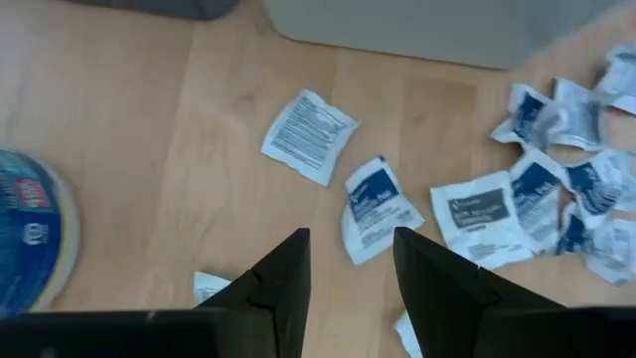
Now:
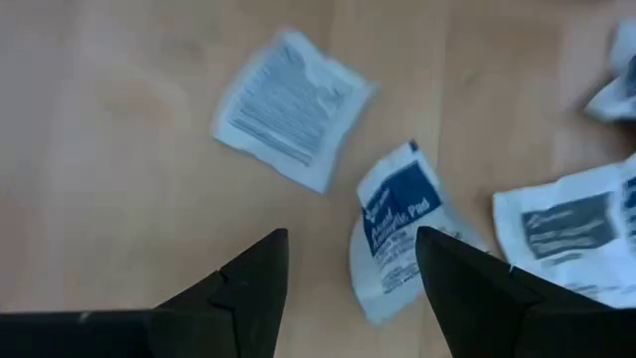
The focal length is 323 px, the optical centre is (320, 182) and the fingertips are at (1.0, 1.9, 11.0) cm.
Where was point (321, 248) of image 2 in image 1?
[324, 220]
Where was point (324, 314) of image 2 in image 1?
[326, 260]
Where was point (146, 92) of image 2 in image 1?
[222, 126]
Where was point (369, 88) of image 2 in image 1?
[355, 123]
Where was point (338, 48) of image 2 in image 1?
[337, 99]
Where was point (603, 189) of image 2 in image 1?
[498, 186]
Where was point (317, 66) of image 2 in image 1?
[324, 111]
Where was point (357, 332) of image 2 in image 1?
[346, 272]
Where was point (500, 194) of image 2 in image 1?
[434, 188]
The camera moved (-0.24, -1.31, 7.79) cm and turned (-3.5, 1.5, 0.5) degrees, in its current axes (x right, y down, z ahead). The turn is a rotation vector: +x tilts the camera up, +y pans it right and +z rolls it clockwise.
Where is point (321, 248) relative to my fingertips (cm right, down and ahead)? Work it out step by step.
Match in image 1: (324, 220)
Lens distortion: small
Corrected for the turn = (324, 220) rotated by (3.5, -1.5, -0.5) degrees = (316, 200)
Disparity in y = 200 - 248 = -48 px
Pixels from centre = 200 - 182 = 18 px
Depth = (focal length * move down - pixels from centre * move ahead) / disparity = (323 * (-1.31) - 18 * 7.79) / (-48) = (-423.13 - 140.22) / (-48) = -563.35 / (-48) = 11.7 cm
Right of the camera = (x - centre x) * depth / focal length = (321 - 320) * 11.7 / 323 = 0.0 cm
Down from the camera = (y - centre y) * depth / focal length = (248 - 182) * 11.7 / 323 = 2.4 cm
From the fingertips = (right, down, depth) - fingertips = (0.0, 2.4, 11.7) - (1.0, 1.9, 11.0) = (-1.0, 0.5, 0.7) cm
Between the fingers? maybe
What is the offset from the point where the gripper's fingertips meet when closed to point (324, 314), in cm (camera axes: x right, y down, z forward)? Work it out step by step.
Match in image 1: (326, 260)
Lens distortion: small
Corrected for the turn = (326, 260) rotated by (3.5, -1.5, -0.5) degrees = (318, 239)
Disparity in y = 239 - 314 = -75 px
Pixels from centre = 239 - 182 = 57 px
Depth = (focal length * move down - pixels from centre * move ahead) / disparity = (323 * (-1.31) - 57 * 7.79) / (-75) = (-423.13 - 444.03) / (-75) = -867.16 / (-75) = 11.6 cm
Right of the camera = (x - centre x) * depth / focal length = (324 - 320) * 11.6 / 323 = 0.1 cm
Down from the camera = (y - centre y) * depth / focal length = (314 - 182) * 11.6 / 323 = 4.7 cm
From the fingertips = (right, down, depth) - fingertips = (0.1, 4.7, 11.6) - (1.0, 1.9, 11.0) = (-0.9, 2.8, 0.6) cm
Between the fingers? no
